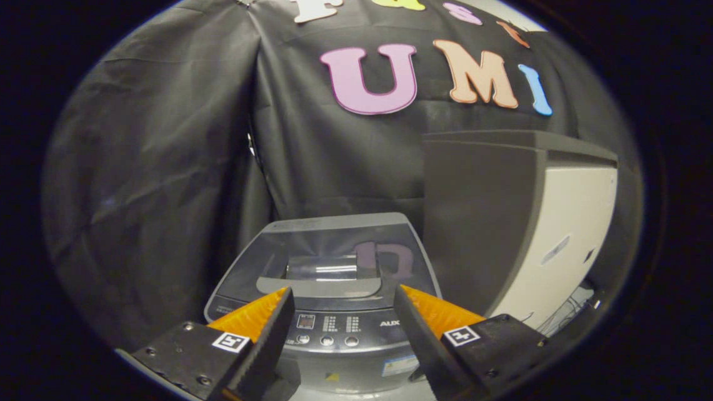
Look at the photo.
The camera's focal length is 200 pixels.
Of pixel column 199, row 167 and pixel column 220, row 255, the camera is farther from pixel column 220, row 255.
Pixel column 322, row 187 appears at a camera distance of 0.638 m.
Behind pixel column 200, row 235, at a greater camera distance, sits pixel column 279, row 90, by 0.110 m.
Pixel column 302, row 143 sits 0.589 m from the camera.
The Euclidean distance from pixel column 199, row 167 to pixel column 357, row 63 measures 0.562 m.
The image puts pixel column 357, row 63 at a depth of 0.486 m.
